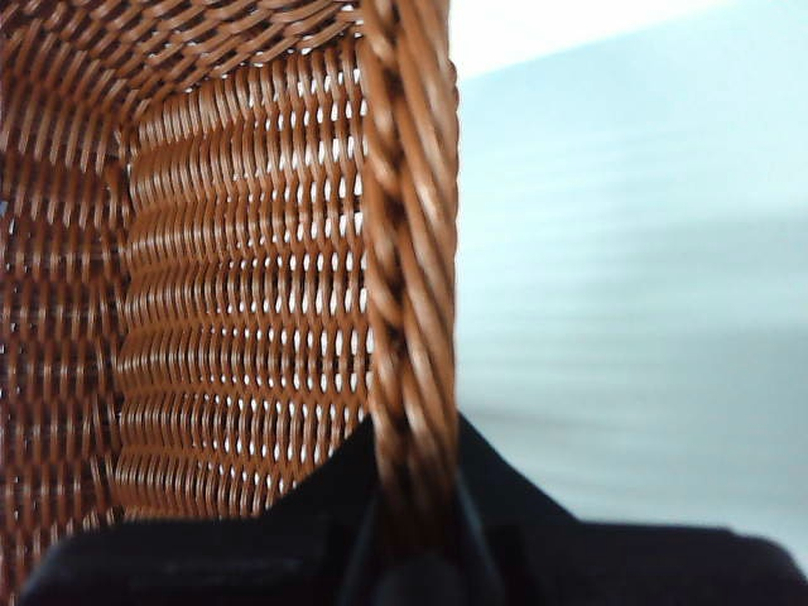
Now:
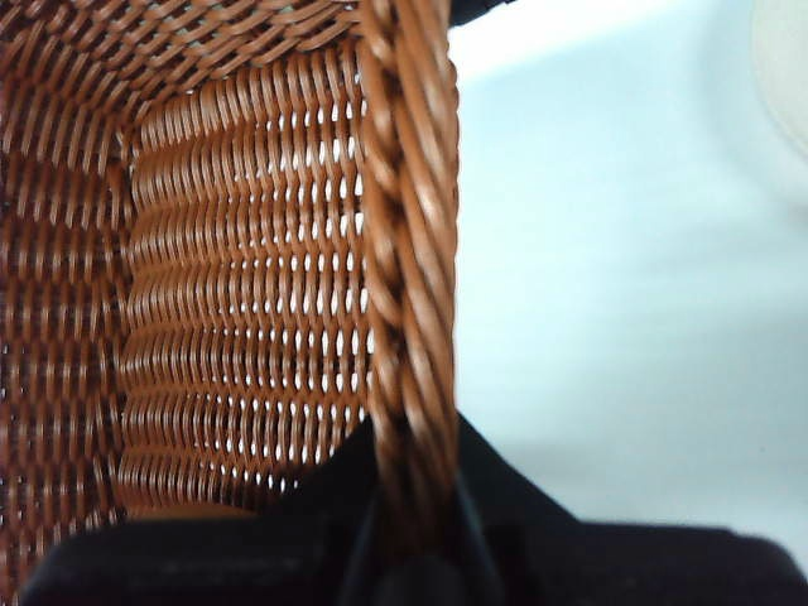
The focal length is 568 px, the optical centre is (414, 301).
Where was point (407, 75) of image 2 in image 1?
moved
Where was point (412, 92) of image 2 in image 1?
moved
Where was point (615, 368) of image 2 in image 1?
[787, 311]
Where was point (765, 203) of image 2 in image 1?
out of view
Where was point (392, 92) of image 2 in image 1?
moved
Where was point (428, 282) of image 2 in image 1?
moved
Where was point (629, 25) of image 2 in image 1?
out of view
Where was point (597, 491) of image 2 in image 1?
[750, 448]
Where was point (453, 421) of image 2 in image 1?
on the gripper
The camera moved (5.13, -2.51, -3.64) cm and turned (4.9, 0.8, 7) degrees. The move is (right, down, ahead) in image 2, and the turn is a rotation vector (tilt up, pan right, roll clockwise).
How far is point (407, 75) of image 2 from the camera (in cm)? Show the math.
In image 1: it moved, so can't triangulate
Estimated depth ≈ 9.2 cm
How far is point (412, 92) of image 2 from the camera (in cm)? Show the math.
In image 1: it moved, so can't triangulate
Estimated depth ≈ 9.1 cm
